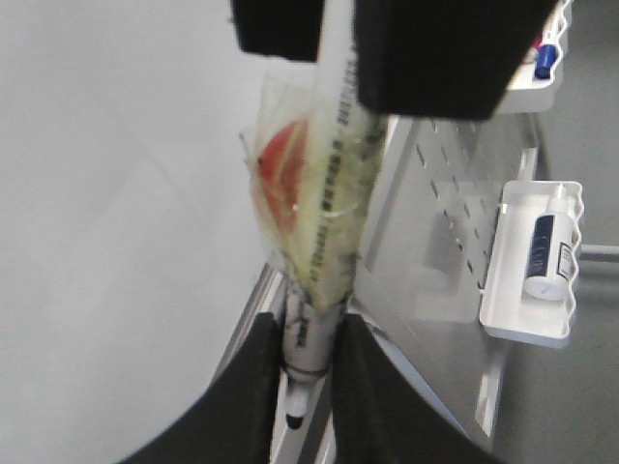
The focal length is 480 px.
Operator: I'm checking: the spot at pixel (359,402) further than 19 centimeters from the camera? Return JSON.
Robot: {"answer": false}
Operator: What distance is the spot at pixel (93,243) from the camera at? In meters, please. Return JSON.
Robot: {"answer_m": 0.189}
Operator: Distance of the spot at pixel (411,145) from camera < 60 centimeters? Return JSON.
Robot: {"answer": true}
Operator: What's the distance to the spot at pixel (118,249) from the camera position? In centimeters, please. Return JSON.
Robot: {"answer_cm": 19.6}
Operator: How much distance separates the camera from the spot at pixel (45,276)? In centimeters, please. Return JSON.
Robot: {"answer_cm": 17.5}
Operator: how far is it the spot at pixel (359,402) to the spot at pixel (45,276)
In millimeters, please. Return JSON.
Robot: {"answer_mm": 141}
